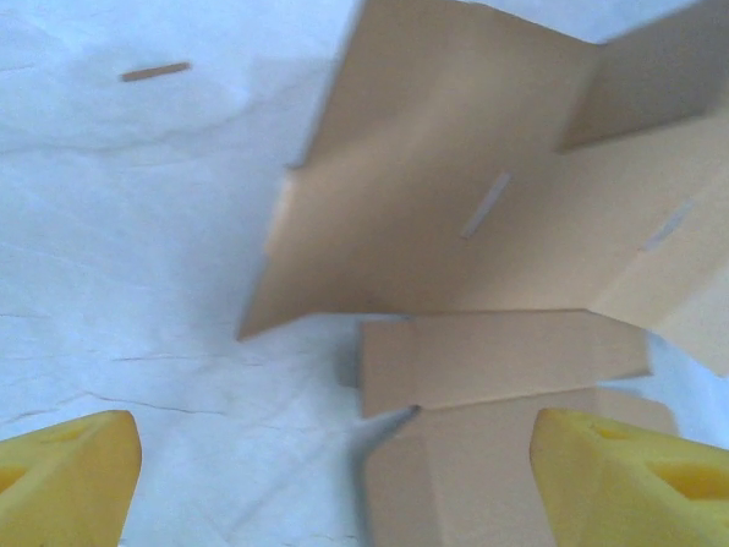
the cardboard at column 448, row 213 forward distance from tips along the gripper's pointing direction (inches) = 5
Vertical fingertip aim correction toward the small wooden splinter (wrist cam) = up
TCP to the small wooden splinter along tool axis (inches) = 8
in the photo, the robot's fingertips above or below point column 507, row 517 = above
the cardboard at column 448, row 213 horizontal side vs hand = right
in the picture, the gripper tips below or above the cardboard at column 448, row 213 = below
